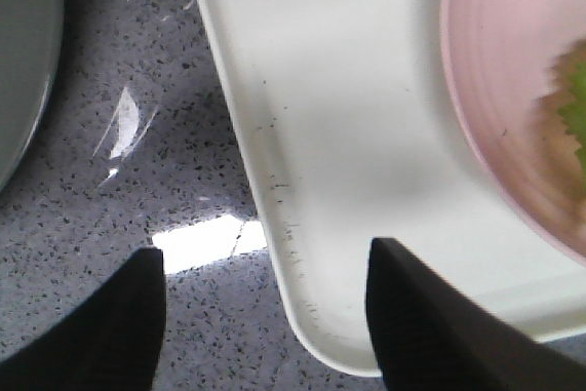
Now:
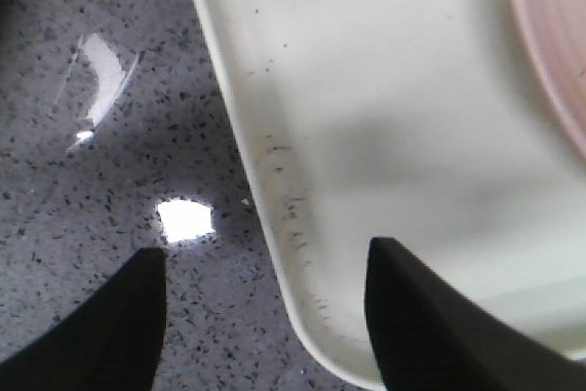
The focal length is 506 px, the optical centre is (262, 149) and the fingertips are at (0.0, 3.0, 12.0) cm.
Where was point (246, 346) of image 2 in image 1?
[252, 342]
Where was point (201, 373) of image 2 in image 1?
[216, 364]
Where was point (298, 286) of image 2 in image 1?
[294, 293]
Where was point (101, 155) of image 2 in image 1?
[142, 189]
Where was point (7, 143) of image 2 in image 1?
[69, 178]
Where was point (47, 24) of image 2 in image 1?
[104, 88]
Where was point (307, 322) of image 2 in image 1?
[301, 322]
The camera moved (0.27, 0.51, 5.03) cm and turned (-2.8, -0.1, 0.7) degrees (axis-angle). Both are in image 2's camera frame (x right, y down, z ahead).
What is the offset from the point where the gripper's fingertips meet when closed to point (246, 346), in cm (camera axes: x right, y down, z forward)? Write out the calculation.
In image 1: (252, 342)
Lens distortion: small
With the camera's turn undone = (252, 342) rotated by (2.8, 0.1, -0.7) degrees = (255, 314)
Disparity in y = 314 - 346 = -32 px
Pixels from centre = 314 - 149 = 165 px
Depth = (focal length * move down - pixels from centre * move ahead) / disparity = (506 * 0.51 - 165 * 5.03) / (-32) = (258.06 - 829.95) / (-32) = -571.89 / (-32) = 17.9 cm
Right of the camera = (x - centre x) * depth / focal length = (246 - 262) * 17.9 / 506 = -0.6 cm
Down from the camera = (y - centre y) * depth / focal length = (346 - 149) * 17.9 / 506 = 7.0 cm
Offset = (right, down, depth) - fingertips = (-0.6, 7.0, 17.9) - (0.0, 3.0, 12.0) = (-0.6, 4.0, 5.9) cm
Between the fingers? no
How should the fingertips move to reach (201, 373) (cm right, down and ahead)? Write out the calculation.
In image 1: (216, 364)
Lens distortion: small
With the camera's turn undone = (216, 364) rotated by (2.8, 0.1, -0.7) degrees = (220, 336)
Disparity in y = 336 - 373 = -37 px
Pixels from centre = 336 - 149 = 187 px
Depth = (focal length * move down - pixels from centre * move ahead) / disparity = (506 * 0.51 - 187 * 5.03) / (-37) = (258.06 - 940.61) / (-37) = -682.55 / (-37) = 18.4 cm
Right of the camera = (x - centre x) * depth / focal length = (201 - 262) * 18.4 / 506 = -2.2 cm
Down from the camera = (y - centre y) * depth / focal length = (373 - 149) * 18.4 / 506 = 8.1 cm
Offset = (right, down, depth) - fingertips = (-2.2, 8.1, 18.4) - (0.0, 3.0, 12.0) = (-2.2, 5.1, 6.4) cm
Between the fingers? no
